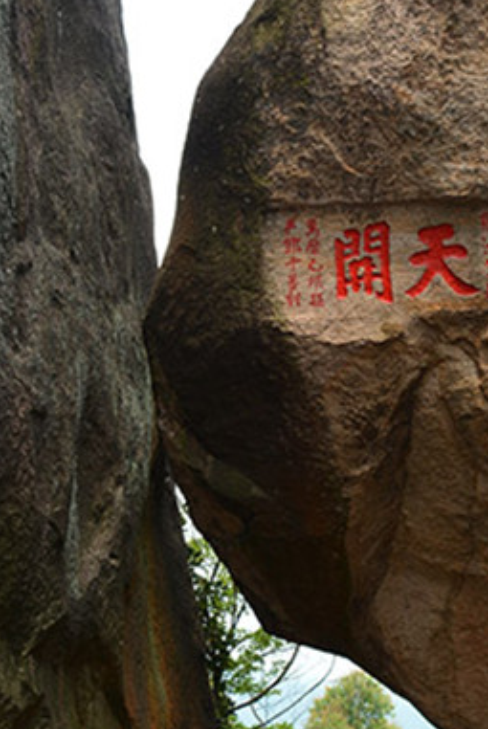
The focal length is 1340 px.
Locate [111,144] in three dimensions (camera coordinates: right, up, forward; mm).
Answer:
(-784, 1318, 8131)

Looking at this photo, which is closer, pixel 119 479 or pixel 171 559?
pixel 119 479

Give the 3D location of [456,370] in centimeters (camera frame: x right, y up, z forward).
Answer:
(112, -3, 705)

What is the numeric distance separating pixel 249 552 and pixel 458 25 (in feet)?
10.5

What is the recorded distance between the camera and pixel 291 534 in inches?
297

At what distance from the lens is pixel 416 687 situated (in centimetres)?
780

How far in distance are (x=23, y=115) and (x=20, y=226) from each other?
57 centimetres

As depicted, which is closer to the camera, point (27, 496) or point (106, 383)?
point (27, 496)

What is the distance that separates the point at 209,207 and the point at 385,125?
3.46 feet

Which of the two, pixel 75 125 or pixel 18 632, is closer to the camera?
pixel 18 632

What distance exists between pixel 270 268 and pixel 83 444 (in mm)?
1373

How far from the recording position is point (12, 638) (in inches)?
246

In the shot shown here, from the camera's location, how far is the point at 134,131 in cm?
896

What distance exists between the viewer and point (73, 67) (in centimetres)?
771

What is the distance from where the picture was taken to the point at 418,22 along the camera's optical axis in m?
7.10

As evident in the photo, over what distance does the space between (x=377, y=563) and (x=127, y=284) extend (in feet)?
7.52

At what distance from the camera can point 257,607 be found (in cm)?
828

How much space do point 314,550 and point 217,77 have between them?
2.68 m

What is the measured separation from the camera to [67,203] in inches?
280

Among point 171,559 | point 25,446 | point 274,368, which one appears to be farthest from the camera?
point 171,559

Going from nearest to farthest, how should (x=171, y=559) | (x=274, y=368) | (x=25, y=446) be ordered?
(x=25, y=446), (x=274, y=368), (x=171, y=559)

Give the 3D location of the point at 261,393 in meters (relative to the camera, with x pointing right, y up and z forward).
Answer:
(0.10, -0.15, 7.23)

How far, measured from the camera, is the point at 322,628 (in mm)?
8168
